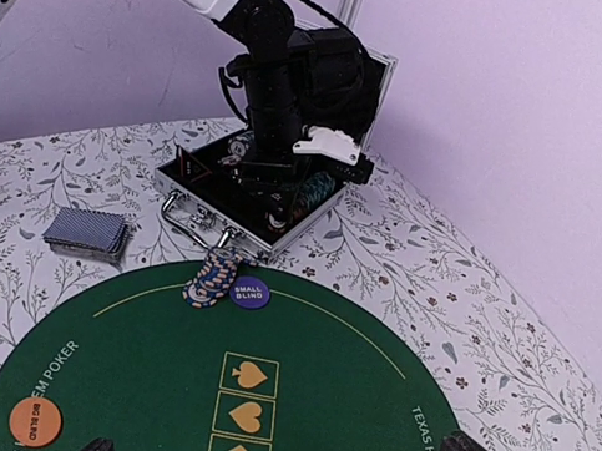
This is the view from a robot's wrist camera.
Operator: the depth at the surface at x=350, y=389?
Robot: 16.3 inches
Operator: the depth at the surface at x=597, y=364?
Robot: 19.9 inches
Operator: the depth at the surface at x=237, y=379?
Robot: 15.3 inches
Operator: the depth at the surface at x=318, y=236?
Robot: 23.2 inches
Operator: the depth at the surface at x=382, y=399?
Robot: 16.3 inches
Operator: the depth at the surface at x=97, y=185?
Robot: 21.5 inches
